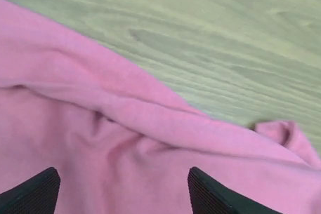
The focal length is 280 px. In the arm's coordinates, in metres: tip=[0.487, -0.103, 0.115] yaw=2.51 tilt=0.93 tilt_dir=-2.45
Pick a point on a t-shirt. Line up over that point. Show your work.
T-shirt: pixel (117, 144)
Spot straight below the gripper: (90, 159)
Offset right in the picture ≈ 0.024 m
Offset up in the picture ≈ 0.013 m
Picture right, in the arm's axes = (cos(yaw), sin(yaw)) = (cos(2.51), sin(2.51)) = (-0.807, 0.590)
Picture up, in the arm's axes = (-sin(yaw), cos(yaw)) = (-0.590, -0.807)
Move = offset right × picture right + offset up × picture up = 0.024 × (-0.807, 0.590) + 0.013 × (-0.590, -0.807) = (-0.027, 0.004) m
Goal = tip + move = (0.487, -0.103) + (-0.027, 0.004) = (0.460, -0.099) m
Length of the move = √((-0.027)² + 0.004²) = 0.027 m
Already lined up (within 0.02 m)? 0.027 ≥ 0.02, so no
